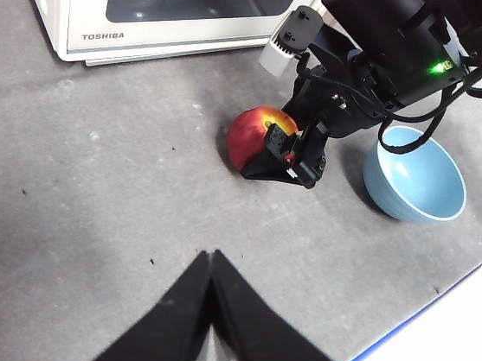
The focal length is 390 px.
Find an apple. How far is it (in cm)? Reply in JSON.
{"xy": [250, 129], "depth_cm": 38.6}
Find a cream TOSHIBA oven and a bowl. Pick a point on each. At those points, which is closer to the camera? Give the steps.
Cream TOSHIBA oven: at (93, 3), depth ≈ 34.2 cm
Bowl: at (414, 179), depth ≈ 49.8 cm
Comparison: 34.2 < 49.8
Closer: cream TOSHIBA oven
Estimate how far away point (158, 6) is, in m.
0.491
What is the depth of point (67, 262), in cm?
32.2
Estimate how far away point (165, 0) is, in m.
0.500
